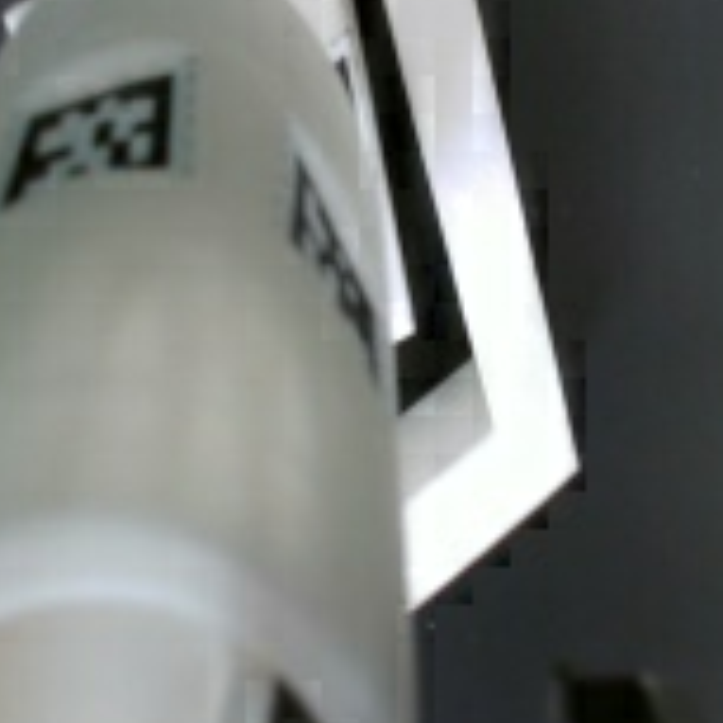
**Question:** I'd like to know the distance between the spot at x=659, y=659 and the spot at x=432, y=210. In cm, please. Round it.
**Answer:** 14

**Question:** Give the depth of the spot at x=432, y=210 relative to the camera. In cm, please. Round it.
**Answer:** 22

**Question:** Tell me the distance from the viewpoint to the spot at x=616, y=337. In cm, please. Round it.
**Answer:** 24

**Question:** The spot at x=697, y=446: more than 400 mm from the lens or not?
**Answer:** nope

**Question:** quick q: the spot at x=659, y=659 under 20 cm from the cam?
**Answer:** nope

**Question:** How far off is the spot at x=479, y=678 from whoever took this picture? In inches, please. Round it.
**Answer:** 11

